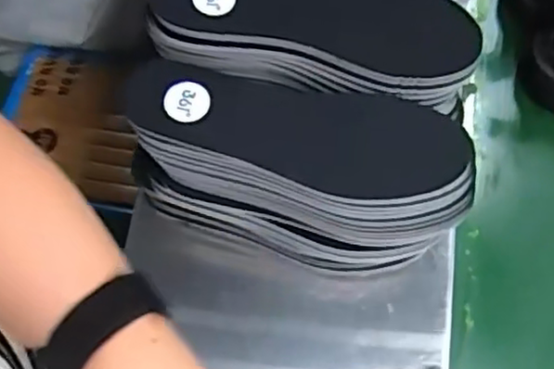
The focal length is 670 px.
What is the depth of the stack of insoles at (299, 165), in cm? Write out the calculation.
Edges: (128, 123), (475, 179)
True size ~ 23.1 cm
Size in the image = sqrt((475 - 128)**2 + (179 - 123)**2) = 351 px
Distance from the camera = focal length * true size / size in the image = 670 * 23.1 / 351 = 44.1 cm
